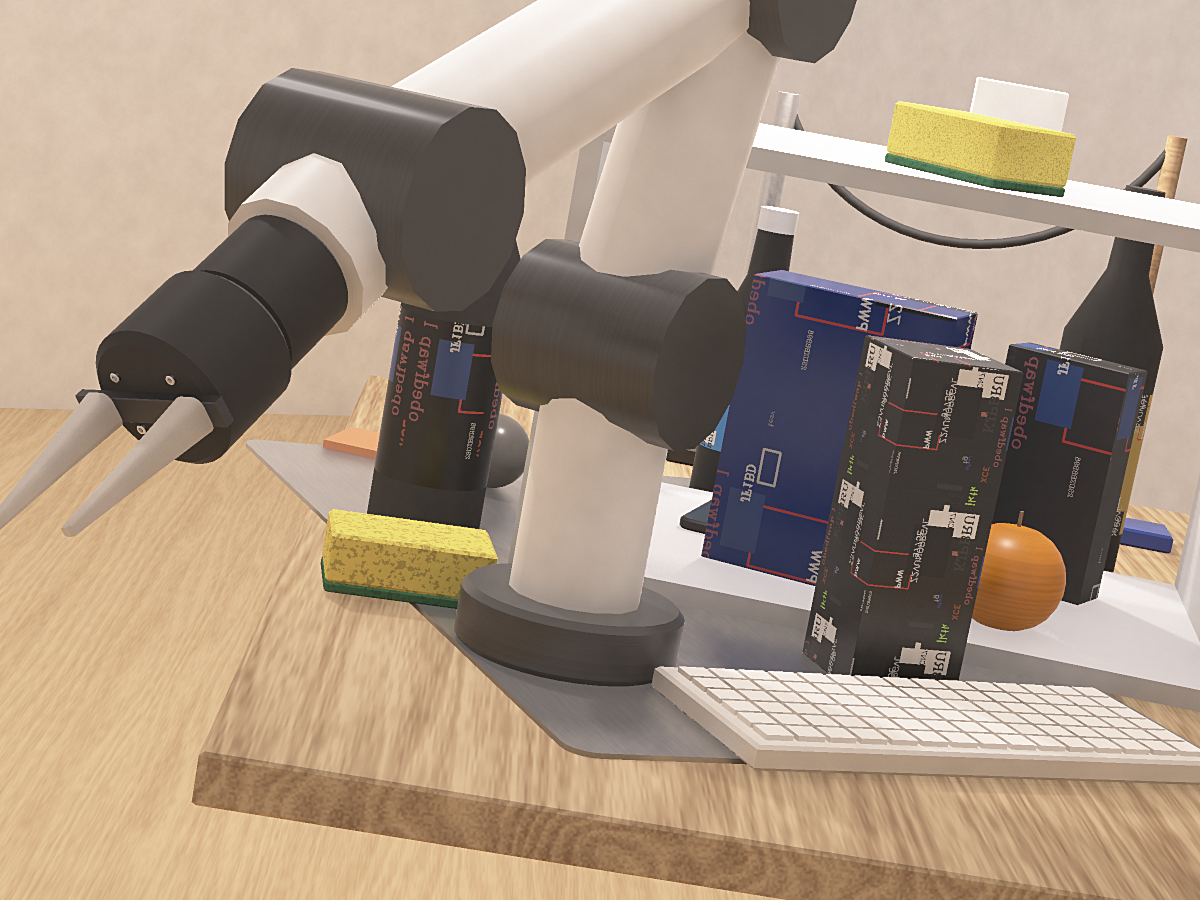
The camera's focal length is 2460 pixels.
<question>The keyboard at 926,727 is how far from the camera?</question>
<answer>1.34 metres.</answer>
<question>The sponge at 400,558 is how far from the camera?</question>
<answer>1.47 metres.</answer>
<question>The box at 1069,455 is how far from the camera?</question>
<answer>1.72 metres.</answer>
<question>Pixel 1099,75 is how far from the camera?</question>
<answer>4.78 metres.</answer>
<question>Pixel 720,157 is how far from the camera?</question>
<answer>1.37 metres.</answer>
